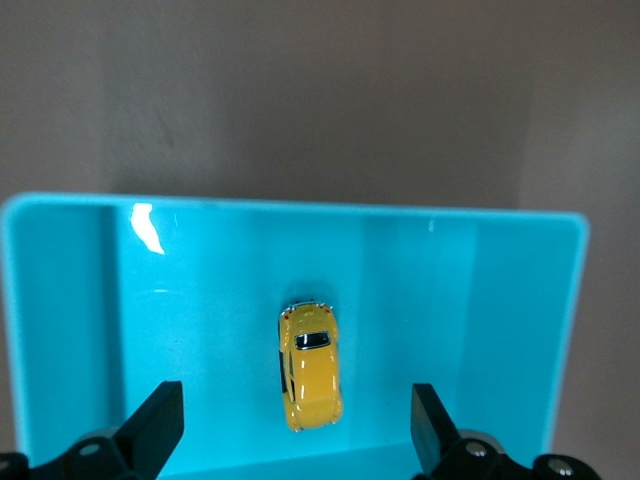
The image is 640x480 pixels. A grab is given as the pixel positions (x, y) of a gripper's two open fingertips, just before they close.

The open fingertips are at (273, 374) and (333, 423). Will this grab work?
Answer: No

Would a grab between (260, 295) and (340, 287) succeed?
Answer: No

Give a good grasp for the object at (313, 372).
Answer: [[264, 365], [341, 353]]

